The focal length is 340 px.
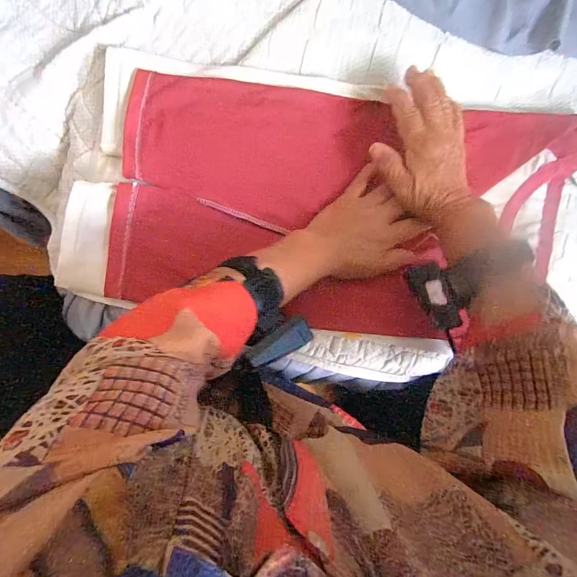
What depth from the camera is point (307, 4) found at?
37.2 cm

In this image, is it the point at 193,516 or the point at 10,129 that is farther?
the point at 10,129

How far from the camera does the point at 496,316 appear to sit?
0.30m

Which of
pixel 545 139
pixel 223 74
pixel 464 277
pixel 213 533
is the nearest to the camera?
pixel 213 533

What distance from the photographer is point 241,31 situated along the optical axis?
1.201 feet

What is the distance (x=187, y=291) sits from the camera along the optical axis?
0.26 metres

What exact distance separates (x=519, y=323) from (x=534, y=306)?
19 millimetres

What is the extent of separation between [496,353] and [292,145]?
0.29m

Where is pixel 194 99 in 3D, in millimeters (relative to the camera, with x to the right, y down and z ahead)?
(-103, -204, 360)

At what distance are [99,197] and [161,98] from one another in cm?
12.5

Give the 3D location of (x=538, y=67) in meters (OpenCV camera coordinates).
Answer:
(0.298, -0.266, 0.432)

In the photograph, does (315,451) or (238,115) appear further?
(238,115)

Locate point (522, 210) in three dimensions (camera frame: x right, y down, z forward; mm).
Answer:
(282, -94, 433)

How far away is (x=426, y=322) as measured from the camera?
13.84 inches

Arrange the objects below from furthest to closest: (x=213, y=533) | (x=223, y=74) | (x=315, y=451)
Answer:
(x=223, y=74)
(x=315, y=451)
(x=213, y=533)

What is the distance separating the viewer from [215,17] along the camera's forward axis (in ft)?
1.19

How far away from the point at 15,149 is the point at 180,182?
19.3cm

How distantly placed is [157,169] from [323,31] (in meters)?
0.24

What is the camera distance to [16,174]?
36.9 centimetres

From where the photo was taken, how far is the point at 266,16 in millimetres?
368

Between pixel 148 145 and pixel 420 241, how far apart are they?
30.0 centimetres

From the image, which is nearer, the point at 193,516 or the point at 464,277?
the point at 193,516

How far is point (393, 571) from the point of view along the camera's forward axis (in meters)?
0.17
